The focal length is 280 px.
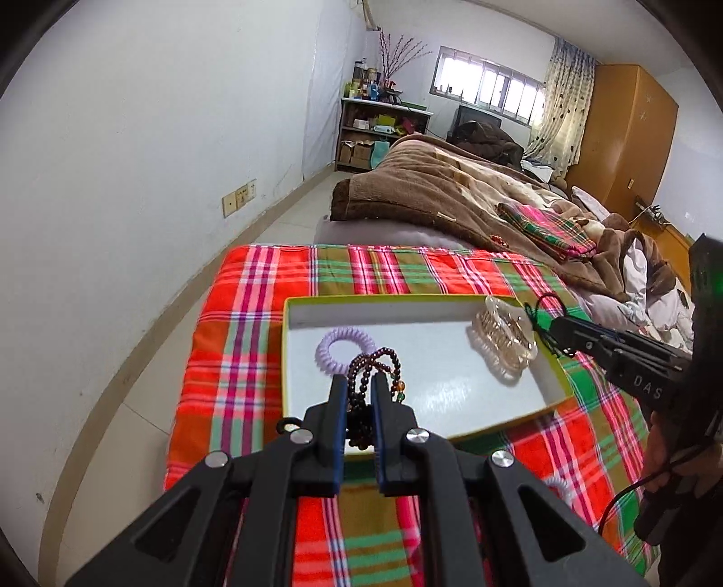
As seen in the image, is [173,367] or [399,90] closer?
[173,367]

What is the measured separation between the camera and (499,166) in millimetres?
1463

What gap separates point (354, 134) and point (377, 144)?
9.64 inches

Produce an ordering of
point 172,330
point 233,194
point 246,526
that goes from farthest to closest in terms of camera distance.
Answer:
1. point 233,194
2. point 172,330
3. point 246,526

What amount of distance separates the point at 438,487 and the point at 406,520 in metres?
0.151

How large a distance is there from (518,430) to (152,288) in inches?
37.69

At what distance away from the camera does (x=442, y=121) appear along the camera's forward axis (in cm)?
203.2

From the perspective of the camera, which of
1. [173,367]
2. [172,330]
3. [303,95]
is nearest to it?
[173,367]

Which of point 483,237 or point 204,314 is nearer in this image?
point 204,314

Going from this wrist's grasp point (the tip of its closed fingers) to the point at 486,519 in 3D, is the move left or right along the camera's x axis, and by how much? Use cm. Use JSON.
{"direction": "right", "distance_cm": 3.6}

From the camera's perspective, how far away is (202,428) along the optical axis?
0.601 feet

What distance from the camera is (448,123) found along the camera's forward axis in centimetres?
203.6

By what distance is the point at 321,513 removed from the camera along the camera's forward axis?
157mm

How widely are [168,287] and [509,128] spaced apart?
282.6 centimetres

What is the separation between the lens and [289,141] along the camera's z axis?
4.222ft

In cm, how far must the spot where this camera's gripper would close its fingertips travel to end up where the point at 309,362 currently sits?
12.8

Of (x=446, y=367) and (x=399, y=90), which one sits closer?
(x=446, y=367)

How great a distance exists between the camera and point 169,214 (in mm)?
689

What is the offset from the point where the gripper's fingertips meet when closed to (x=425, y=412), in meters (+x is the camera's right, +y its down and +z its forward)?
(0.059, 0.055, 0.096)

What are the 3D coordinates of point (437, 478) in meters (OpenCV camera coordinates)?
(0.021, 0.044, 0.061)

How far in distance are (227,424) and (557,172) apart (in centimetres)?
292.1

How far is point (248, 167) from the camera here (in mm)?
1031

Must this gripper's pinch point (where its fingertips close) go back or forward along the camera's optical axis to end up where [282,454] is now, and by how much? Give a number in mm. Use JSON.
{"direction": "back", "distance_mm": 60}

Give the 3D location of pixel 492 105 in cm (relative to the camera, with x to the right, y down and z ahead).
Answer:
(126.0, -190.3, 183.8)

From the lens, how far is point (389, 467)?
71 mm

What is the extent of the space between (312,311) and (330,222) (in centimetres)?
29.1

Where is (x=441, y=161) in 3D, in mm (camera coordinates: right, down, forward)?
(314, -553, 900)
